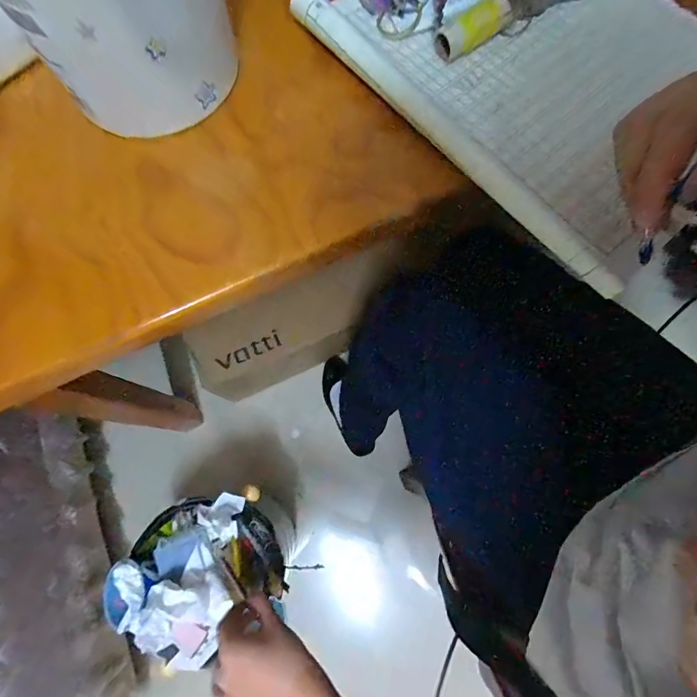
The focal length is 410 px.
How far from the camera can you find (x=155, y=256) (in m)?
0.239

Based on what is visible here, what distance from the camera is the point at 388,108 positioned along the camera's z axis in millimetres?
250

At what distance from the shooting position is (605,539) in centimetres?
35.2

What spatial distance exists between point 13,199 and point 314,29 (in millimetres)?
215

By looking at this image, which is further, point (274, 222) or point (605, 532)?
point (605, 532)

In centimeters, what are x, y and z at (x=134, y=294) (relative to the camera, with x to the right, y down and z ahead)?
(-12.6, -3.2, 23.4)

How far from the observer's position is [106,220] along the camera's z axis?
0.244 m

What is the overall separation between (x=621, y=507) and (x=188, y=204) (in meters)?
0.415

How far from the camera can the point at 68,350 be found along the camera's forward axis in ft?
0.726

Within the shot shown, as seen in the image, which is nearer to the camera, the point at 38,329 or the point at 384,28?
the point at 38,329

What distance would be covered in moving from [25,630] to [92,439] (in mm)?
388

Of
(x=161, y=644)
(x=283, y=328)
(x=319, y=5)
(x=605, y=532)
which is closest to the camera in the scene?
(x=319, y=5)

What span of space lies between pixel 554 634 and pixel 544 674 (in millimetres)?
37

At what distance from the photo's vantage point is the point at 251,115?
263 millimetres

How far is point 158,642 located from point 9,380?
0.468 m

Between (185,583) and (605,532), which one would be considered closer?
(605,532)

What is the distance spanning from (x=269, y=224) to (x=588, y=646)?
15.83 inches

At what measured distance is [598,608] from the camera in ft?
1.100

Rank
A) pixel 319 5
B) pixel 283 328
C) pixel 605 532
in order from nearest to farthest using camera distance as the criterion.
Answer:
pixel 319 5 < pixel 605 532 < pixel 283 328

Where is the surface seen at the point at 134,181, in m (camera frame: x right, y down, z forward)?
(-0.134, -0.104, 0.248)

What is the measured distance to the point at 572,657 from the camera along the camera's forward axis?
332 mm

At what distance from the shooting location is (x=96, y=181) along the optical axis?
0.814 feet

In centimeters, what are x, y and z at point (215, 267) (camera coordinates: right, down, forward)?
(-8.0, -4.9, 24.0)
